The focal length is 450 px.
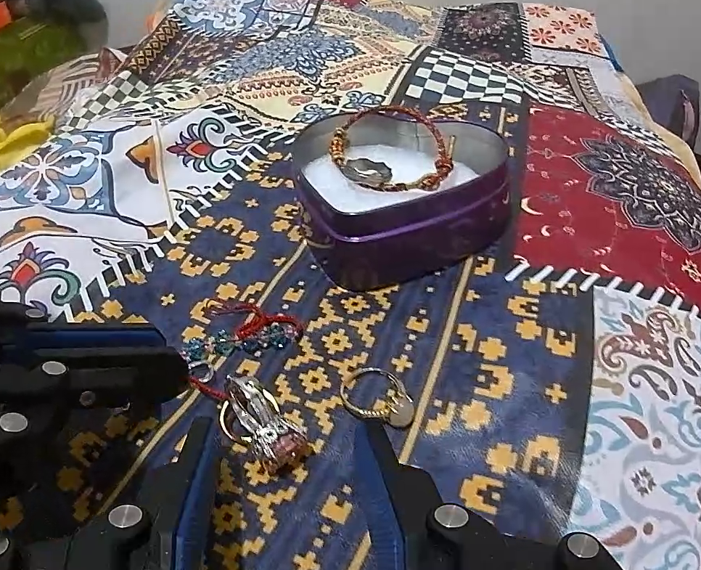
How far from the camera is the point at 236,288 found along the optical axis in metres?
0.18

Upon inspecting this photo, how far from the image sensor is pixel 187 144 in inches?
9.98

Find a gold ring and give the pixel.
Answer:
(371, 396)

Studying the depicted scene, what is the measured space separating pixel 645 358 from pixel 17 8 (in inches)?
72.67

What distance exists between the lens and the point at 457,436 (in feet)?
0.41

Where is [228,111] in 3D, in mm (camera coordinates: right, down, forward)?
(-78, -118, 278)

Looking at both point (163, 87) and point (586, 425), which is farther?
point (163, 87)

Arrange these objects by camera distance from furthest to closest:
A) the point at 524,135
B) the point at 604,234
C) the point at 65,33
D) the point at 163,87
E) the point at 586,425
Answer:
the point at 65,33 → the point at 163,87 → the point at 524,135 → the point at 604,234 → the point at 586,425

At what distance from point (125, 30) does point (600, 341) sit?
1.88m

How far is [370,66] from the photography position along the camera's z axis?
328 mm

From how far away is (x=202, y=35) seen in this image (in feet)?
1.77

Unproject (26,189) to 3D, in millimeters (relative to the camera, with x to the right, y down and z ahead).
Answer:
(-183, -60, 205)

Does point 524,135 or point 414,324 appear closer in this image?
point 414,324

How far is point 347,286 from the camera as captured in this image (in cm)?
17.5

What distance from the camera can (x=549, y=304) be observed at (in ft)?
0.51

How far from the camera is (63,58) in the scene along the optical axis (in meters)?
1.32

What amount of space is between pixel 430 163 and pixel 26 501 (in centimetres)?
20.6

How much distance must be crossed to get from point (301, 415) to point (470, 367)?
57mm
